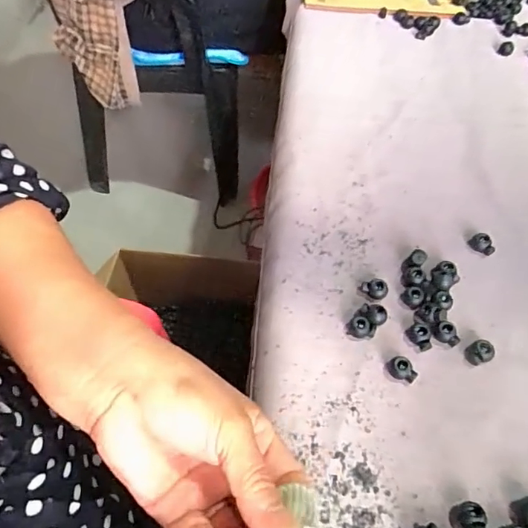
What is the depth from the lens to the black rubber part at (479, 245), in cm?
39.9
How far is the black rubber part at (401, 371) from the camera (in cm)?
33.0
